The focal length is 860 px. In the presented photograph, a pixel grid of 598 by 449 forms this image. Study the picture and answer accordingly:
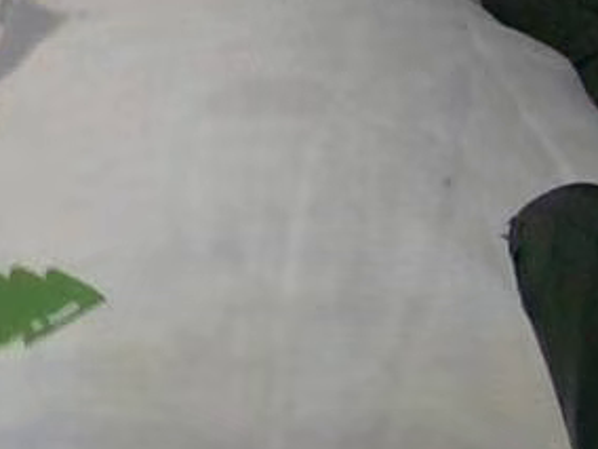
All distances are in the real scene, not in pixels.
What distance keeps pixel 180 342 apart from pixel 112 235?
4.7 cm

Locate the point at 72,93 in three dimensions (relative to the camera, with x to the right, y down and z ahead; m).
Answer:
(-0.090, -0.052, 0.331)

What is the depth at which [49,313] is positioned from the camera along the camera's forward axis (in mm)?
228

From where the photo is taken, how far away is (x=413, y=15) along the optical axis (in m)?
0.382

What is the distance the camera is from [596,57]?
1.610 feet

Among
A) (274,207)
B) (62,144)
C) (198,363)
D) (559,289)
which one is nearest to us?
(559,289)

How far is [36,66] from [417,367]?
0.229 m

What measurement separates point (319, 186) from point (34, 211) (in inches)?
3.58

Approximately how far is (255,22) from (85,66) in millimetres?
74

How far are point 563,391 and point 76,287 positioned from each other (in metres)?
0.160

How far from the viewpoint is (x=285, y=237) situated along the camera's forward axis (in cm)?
24.6

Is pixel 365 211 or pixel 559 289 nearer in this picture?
pixel 559 289

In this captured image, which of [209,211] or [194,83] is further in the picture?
[194,83]

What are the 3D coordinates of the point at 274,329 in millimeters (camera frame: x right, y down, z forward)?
(-7, 27, 224)

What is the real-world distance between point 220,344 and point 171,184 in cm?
6.4

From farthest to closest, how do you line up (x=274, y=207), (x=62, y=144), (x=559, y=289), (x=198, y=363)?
(x=62, y=144), (x=274, y=207), (x=198, y=363), (x=559, y=289)

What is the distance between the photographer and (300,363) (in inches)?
8.61

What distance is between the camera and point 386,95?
307 mm

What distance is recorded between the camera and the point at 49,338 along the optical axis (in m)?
0.222

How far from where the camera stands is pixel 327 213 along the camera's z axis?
25.3 cm

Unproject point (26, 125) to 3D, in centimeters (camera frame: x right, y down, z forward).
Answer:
(-10.7, -3.9, 32.4)

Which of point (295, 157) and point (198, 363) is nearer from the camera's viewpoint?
point (198, 363)

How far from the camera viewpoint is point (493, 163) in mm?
284
